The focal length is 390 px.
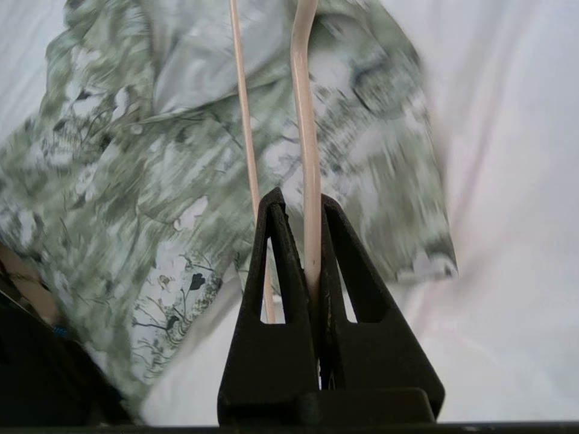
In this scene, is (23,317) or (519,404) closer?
(519,404)

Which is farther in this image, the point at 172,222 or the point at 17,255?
the point at 17,255

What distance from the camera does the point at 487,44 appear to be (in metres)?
0.263

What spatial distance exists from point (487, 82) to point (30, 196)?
1.736 ft

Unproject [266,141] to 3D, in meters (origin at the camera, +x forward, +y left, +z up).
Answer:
(0.322, 0.020, 0.062)

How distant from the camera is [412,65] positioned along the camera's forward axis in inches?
11.02

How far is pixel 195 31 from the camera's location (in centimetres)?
38.9

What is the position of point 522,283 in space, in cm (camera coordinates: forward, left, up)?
(23.0, -13.3, -3.8)

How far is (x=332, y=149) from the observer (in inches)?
11.62

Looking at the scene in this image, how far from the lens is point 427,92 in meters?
0.277

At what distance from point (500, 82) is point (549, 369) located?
0.569 ft

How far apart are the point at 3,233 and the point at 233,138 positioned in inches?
15.45

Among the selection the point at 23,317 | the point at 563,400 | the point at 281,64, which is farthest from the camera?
the point at 23,317

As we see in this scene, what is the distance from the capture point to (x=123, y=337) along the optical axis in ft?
1.214

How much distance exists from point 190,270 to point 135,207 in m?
0.107

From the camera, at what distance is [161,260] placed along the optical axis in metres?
0.350

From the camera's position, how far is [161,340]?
33.9cm
